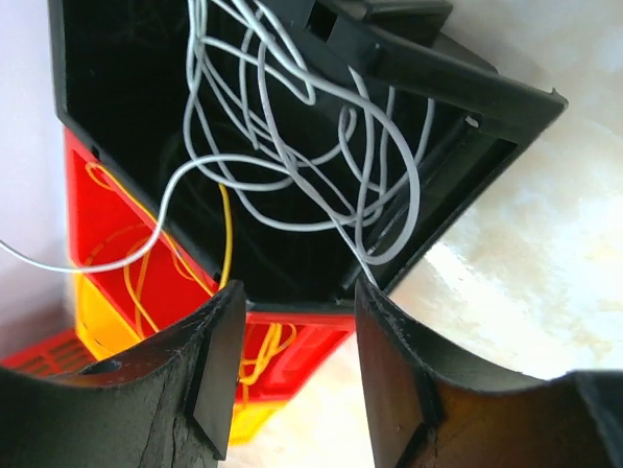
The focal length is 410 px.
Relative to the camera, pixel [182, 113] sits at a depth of 22.5 cm.
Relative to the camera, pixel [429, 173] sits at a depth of 13.0 cm.
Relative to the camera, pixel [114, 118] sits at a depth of 20.2 cm.
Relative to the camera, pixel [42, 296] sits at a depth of 63.1 cm.
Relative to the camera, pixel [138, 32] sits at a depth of 19.6 cm.
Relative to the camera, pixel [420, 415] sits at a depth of 6.6 cm.
